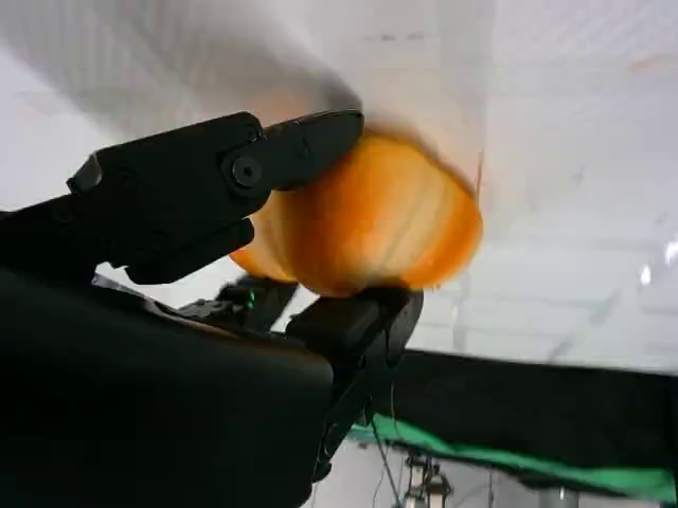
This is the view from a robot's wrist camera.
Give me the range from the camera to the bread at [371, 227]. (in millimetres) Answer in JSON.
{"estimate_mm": 123}
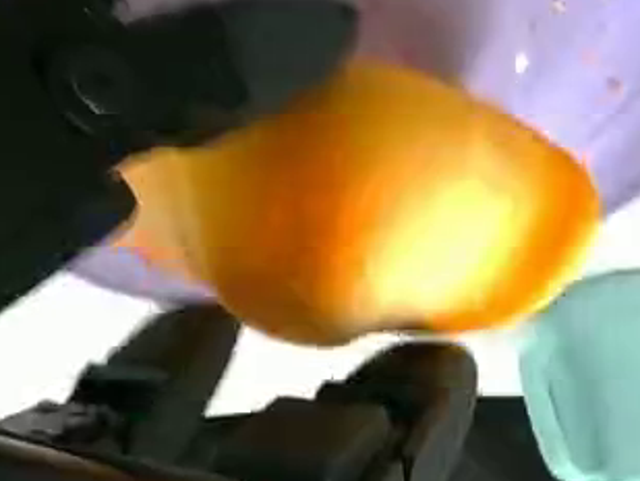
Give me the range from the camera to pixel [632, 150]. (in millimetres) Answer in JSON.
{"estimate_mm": 243}
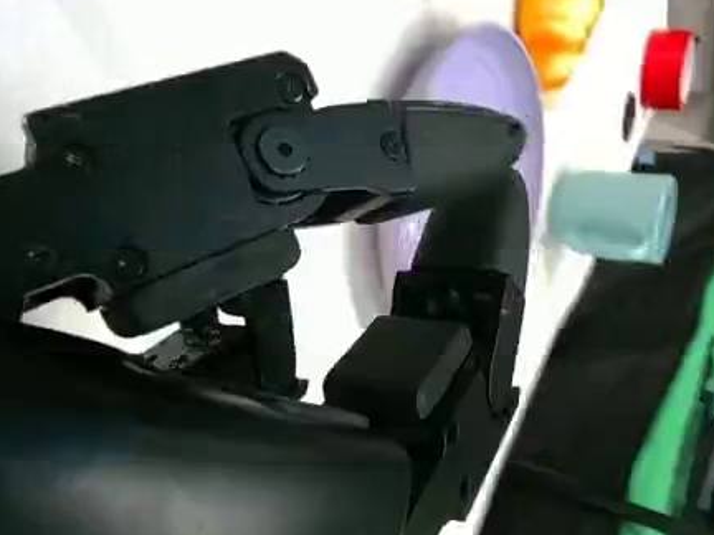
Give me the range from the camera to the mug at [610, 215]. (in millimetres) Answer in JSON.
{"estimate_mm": 532}
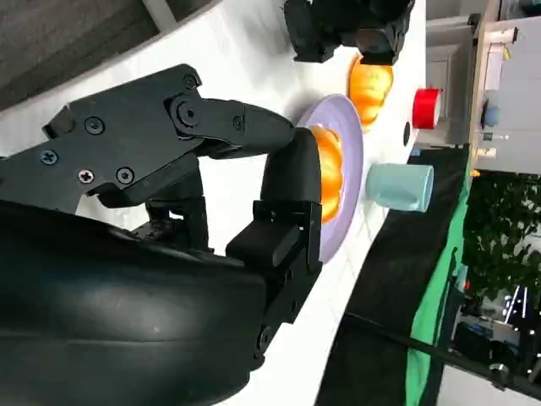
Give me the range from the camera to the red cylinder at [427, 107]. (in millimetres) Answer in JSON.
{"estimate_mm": 750}
